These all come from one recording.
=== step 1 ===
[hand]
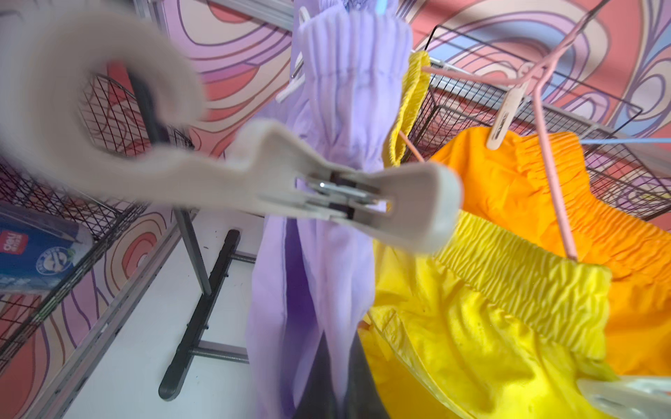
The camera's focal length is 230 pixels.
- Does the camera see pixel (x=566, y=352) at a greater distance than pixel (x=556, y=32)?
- no
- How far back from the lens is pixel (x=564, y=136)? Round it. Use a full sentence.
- The depth of pixel (x=564, y=136) is 9 inches.
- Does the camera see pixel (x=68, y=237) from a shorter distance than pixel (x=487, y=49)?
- yes
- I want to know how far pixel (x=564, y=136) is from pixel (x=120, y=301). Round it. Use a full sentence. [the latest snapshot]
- Pixel (x=564, y=136) and pixel (x=120, y=301) are 29 inches apart.
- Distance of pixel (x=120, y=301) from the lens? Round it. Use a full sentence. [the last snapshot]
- As far as I can tell, pixel (x=120, y=301) is 19 inches from the camera.
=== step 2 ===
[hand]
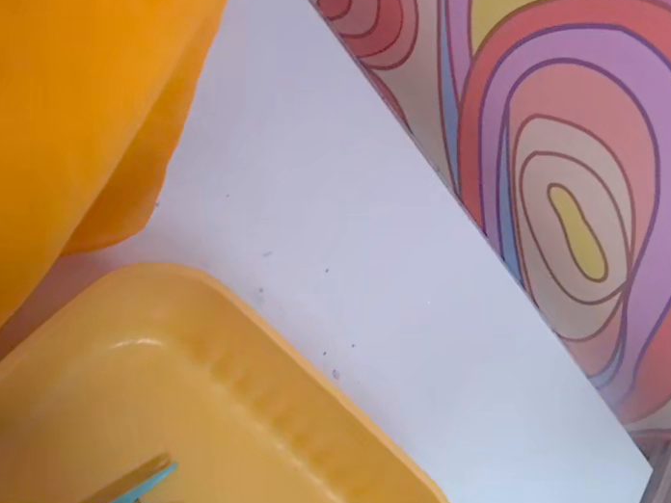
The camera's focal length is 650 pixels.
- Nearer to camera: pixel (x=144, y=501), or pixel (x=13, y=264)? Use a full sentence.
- Of the two, pixel (x=144, y=501) and pixel (x=13, y=264), the one nearest the camera is pixel (x=13, y=264).
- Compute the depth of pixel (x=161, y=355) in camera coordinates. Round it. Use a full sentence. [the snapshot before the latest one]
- As far as I can tell, pixel (x=161, y=355) is 16 inches from the camera.
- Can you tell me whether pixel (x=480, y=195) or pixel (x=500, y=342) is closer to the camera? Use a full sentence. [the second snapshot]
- From the camera's viewpoint, the closer of pixel (x=480, y=195) and pixel (x=500, y=342) is pixel (x=500, y=342).
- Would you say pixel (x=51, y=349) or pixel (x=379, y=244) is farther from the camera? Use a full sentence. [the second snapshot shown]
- Between pixel (x=51, y=349) and pixel (x=379, y=244), the more distant from the lens is pixel (x=379, y=244).
